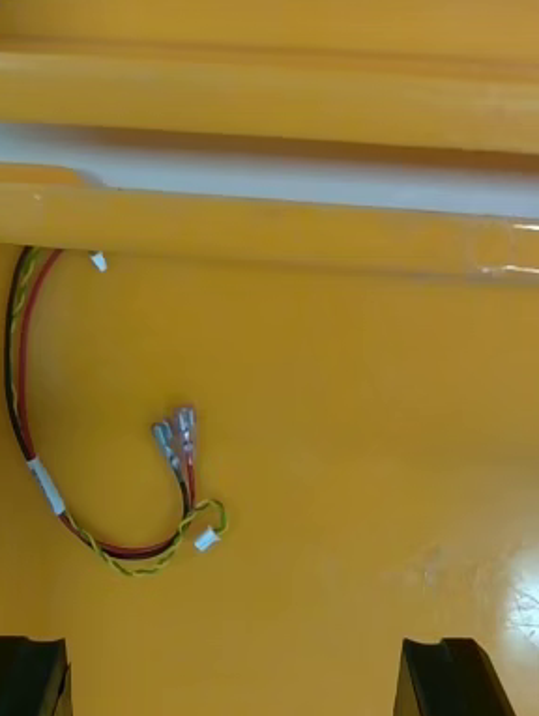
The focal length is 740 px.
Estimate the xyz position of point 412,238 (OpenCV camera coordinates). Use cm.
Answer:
(3.3, -2.8, 17.0)

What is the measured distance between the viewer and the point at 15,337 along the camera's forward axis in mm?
251

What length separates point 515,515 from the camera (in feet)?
0.883

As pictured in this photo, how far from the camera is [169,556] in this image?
0.280 metres

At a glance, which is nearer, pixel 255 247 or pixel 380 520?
pixel 255 247

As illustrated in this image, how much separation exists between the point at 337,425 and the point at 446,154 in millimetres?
97

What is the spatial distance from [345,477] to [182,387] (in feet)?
0.216

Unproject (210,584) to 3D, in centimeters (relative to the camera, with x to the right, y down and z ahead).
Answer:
(-2.3, 8.5, 28.5)

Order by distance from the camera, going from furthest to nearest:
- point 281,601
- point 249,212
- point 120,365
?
point 281,601
point 120,365
point 249,212

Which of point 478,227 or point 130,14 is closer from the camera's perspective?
point 478,227

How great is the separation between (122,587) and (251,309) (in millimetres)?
124

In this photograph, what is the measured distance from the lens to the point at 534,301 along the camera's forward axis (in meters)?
0.240

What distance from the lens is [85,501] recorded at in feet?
0.900

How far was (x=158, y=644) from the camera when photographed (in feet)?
0.974

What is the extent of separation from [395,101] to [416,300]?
0.093m

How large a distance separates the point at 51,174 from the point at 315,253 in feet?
0.340

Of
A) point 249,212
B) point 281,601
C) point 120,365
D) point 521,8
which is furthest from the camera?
point 281,601

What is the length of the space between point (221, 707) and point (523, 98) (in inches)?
10.18

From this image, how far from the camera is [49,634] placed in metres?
0.298

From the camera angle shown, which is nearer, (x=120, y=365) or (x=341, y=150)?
(x=341, y=150)

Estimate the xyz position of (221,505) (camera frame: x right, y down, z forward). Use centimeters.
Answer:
(-1.8, 5.3, 27.2)

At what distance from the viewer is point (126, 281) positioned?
0.242 meters

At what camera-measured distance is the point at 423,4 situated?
0.679 feet
